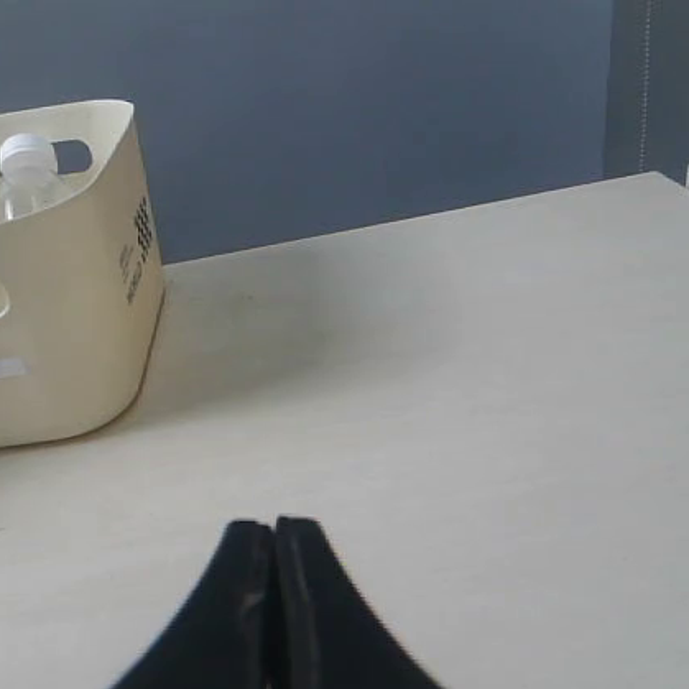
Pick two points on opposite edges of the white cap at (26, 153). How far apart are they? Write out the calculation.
Actual span ≈ 3.8 cm
Endpoints: (0, 156), (53, 151)
Apparent span = √((53 - 0)² + (156 - 151)²) = 53 px
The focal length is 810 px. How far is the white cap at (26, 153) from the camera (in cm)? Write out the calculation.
Depth = focal length × actual span / apparent span = 810 × 3.8 / 53 = 58.1 cm
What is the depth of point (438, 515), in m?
0.386
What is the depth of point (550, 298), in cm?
54.0
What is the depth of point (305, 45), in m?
0.900
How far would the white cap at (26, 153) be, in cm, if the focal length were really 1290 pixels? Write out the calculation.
Depth = focal length × actual span / apparent span = 1290 × 3.8 / 53 = 92.5 cm
